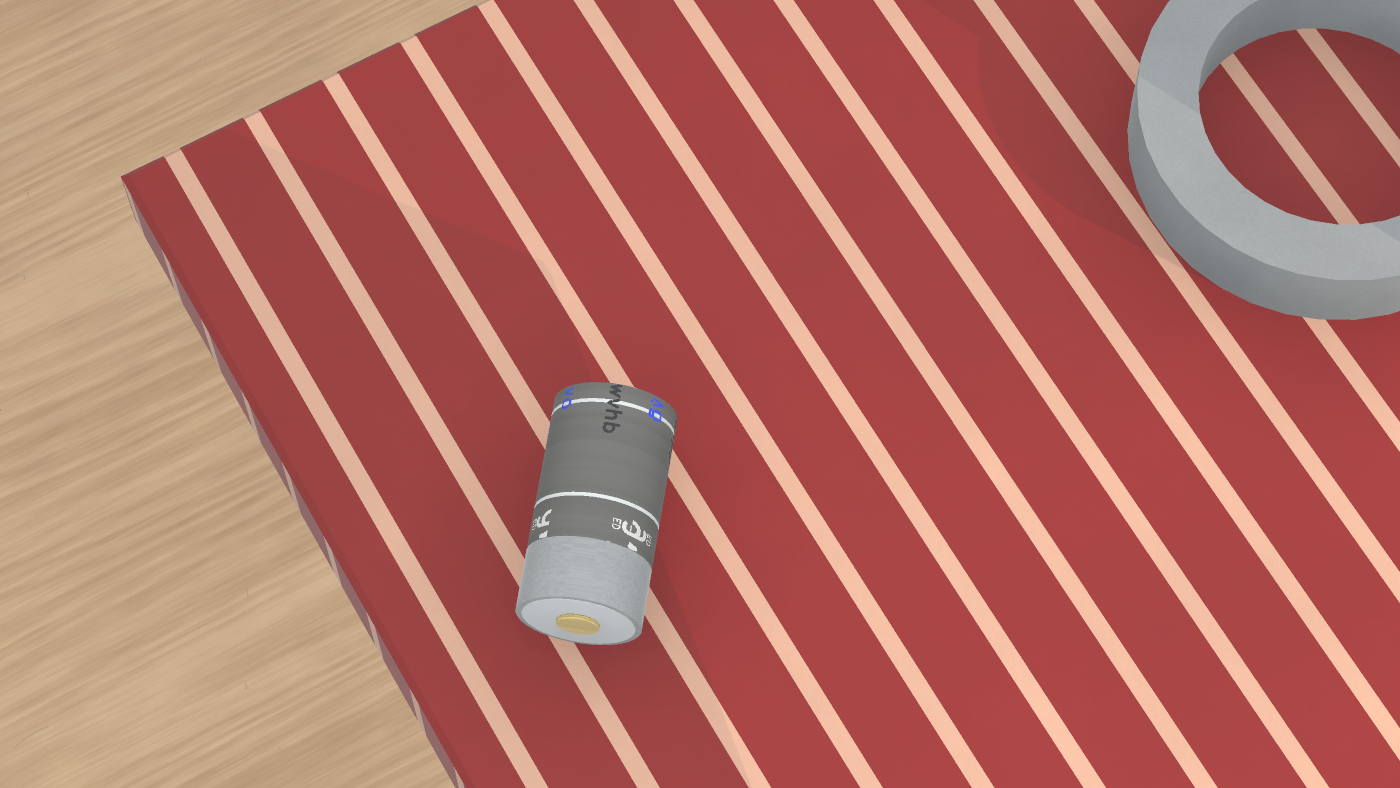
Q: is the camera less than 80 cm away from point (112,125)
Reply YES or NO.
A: NO.
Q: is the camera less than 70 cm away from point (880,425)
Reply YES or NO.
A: NO.
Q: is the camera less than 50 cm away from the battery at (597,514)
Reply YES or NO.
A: NO.
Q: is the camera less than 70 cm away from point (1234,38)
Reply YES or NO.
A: NO.
